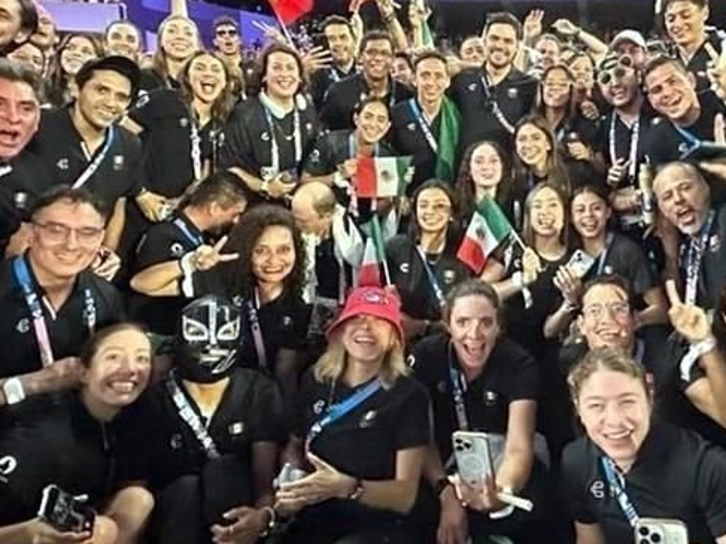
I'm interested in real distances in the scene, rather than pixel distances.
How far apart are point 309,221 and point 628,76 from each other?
105 cm

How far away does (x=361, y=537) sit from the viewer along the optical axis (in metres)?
1.54

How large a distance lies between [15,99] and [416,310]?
964 mm

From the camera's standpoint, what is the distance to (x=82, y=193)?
59.7 inches

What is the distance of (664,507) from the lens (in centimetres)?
119

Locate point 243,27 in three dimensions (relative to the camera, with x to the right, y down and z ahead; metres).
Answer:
(-0.37, -0.80, 2.41)

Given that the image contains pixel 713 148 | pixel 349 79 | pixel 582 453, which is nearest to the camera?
pixel 582 453

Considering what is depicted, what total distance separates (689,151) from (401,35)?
88cm

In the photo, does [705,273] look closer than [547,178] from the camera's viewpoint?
Yes

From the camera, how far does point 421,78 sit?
2.21 metres

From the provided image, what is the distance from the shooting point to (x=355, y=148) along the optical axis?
2.30 metres

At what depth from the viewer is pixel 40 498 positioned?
1.39 metres

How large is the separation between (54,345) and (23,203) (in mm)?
271

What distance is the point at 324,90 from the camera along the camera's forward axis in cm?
255

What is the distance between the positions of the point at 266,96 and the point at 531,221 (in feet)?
3.63

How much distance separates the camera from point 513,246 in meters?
1.95

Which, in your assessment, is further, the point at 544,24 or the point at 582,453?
the point at 544,24

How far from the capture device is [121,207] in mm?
1788

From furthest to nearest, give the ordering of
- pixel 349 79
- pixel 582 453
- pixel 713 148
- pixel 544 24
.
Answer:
pixel 349 79 → pixel 544 24 → pixel 713 148 → pixel 582 453

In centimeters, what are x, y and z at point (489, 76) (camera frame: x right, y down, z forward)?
(41, -63, 224)

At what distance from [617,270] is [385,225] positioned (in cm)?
69

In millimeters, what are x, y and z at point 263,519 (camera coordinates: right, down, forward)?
(-192, 504, 1495)
